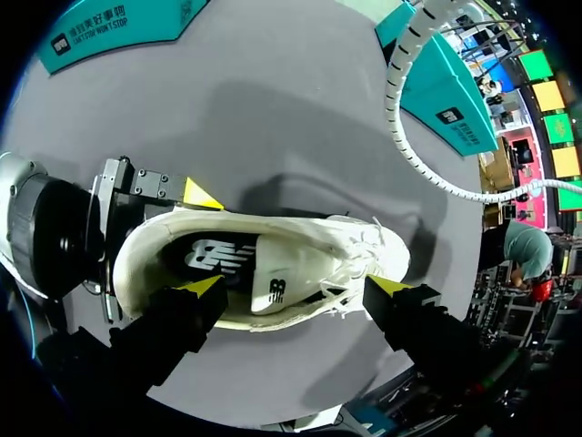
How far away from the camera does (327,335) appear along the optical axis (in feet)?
0.729

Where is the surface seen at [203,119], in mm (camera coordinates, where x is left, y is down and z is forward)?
(101, -98, 178)

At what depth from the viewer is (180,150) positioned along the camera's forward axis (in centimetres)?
16.9

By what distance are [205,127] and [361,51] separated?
0.342m

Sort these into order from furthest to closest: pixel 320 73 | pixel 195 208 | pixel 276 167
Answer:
pixel 320 73, pixel 276 167, pixel 195 208

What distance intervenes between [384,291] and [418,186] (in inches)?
11.76

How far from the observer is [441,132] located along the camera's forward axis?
338mm

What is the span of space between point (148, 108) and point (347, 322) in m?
0.381

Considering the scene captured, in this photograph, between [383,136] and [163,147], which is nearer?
[163,147]

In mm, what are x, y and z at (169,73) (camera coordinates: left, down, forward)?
(159, -172, 159)

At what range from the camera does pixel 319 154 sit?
22.7 cm

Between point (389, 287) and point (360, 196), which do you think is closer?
point (389, 287)

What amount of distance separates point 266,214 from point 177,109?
0.524 feet

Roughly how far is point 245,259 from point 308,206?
0.098 meters

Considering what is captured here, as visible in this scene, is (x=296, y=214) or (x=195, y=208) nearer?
(x=195, y=208)

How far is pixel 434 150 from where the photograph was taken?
33.7 centimetres

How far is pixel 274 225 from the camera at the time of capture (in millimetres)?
119

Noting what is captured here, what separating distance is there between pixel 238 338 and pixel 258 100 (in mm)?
281

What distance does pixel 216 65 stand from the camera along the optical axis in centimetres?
18.2

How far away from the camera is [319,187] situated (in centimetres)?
22.5

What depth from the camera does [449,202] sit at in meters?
0.356

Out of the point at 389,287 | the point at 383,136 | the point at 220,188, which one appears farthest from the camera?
the point at 383,136

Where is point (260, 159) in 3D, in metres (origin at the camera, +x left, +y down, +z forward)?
(0.037, -0.053, 0.201)
